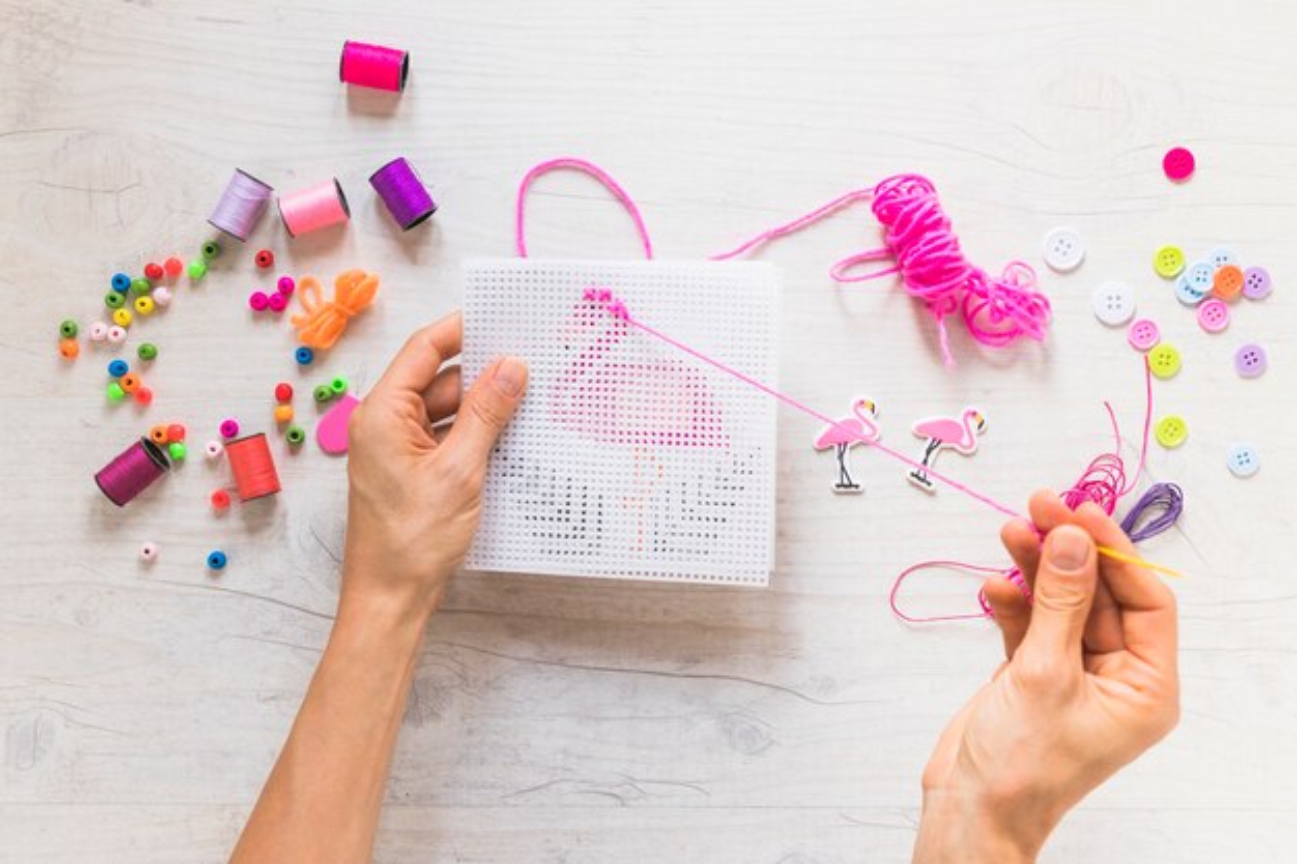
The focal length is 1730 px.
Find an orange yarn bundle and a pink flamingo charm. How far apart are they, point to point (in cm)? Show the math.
Orange yarn bundle: pixel (334, 309), depth ≈ 83.6 cm
Pink flamingo charm: pixel (848, 440), depth ≈ 83.1 cm
Difference in the image plane ≈ 25.6 cm
Depth difference = 83.6 - 83.1 = 0.5 cm
Distance = √(difference in the image plane² + depth difference²) = √(25.6² + 0.5²) = 25.6 cm
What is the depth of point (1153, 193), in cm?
83.8
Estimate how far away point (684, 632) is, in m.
0.84
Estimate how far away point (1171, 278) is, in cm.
83.4
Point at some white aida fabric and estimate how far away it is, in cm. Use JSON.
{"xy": [630, 421], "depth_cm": 79.5}
